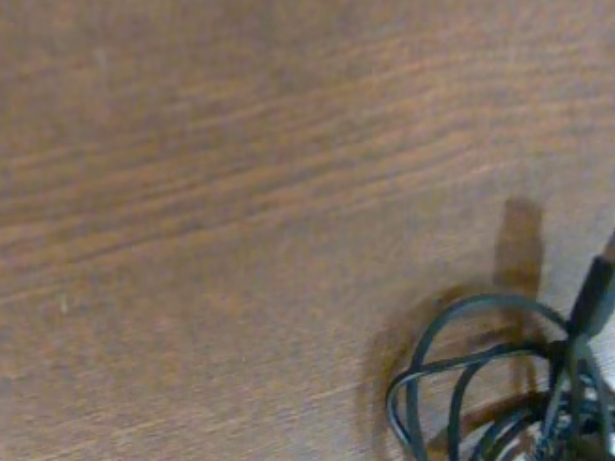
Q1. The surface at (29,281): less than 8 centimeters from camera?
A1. nope

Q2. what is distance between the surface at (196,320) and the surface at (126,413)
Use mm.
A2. around 38 millimeters

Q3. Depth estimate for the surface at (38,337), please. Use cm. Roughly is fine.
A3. around 19 centimeters

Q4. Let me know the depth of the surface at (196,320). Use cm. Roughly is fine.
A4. around 20 centimeters

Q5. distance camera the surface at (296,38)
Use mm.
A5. around 214 millimeters

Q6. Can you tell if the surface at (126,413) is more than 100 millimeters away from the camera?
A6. yep

